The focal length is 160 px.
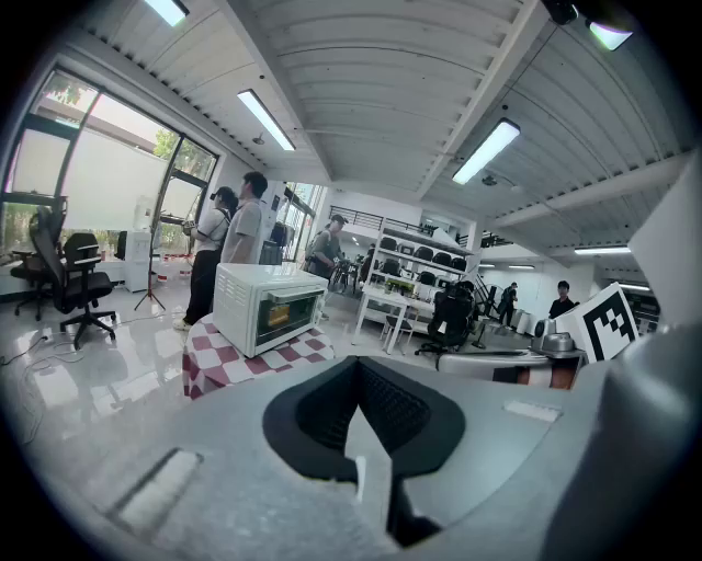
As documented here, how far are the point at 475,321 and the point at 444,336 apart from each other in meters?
0.533

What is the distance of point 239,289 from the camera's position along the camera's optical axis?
44.8 cm

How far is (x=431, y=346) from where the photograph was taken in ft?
7.918

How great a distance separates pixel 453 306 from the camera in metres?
1.949

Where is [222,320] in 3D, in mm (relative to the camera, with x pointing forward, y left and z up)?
(499, 472, -164)

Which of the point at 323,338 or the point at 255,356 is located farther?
the point at 323,338

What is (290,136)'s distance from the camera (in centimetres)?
215.2

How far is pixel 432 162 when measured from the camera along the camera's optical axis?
2090 millimetres

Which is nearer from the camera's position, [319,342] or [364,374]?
[364,374]

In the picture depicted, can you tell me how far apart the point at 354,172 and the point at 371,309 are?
108.64 inches

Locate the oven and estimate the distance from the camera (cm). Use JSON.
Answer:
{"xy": [269, 308], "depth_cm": 53.3}

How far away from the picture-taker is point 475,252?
270.5 cm

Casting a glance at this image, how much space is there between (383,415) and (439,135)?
2.497m

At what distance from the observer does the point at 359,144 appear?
2140mm

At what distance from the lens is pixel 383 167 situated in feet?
8.592

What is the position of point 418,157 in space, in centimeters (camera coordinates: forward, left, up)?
(208.6, -99.2, 178.4)

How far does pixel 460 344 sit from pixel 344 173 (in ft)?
12.302

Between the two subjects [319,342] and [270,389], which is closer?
[270,389]
